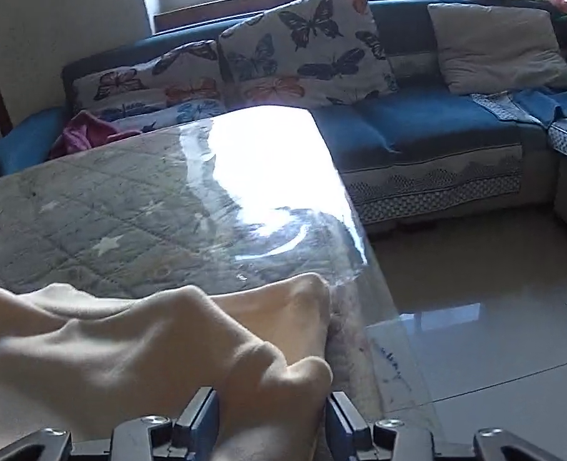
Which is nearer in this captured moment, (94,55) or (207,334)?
(207,334)

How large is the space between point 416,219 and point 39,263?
3.957 feet

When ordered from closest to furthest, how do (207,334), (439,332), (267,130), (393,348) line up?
1. (207,334)
2. (393,348)
3. (267,130)
4. (439,332)

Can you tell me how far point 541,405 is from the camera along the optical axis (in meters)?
0.820

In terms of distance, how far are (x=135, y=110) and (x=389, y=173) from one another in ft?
3.054

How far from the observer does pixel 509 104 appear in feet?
4.686

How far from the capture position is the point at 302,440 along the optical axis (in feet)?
0.435

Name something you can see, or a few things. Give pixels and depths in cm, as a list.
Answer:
- blue sofa (426, 127): 132.8 cm
- garment (95, 358): 17.3 cm
- tiled floor (520, 333): 100.6 cm

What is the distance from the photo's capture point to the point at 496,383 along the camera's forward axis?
892 mm

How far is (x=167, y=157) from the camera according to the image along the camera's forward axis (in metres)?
0.469

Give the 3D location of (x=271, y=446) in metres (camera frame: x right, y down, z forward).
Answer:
(-0.004, 0.065, 0.130)

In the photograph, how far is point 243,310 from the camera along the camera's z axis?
204 millimetres

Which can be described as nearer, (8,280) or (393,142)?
(8,280)

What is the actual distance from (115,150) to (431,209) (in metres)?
1.054

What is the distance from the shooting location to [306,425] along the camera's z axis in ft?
0.444

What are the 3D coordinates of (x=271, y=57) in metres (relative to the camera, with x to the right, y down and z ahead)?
(-0.040, -0.644, 1.640)

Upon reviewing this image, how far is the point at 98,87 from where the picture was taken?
1624 mm

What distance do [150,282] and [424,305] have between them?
3.256 feet
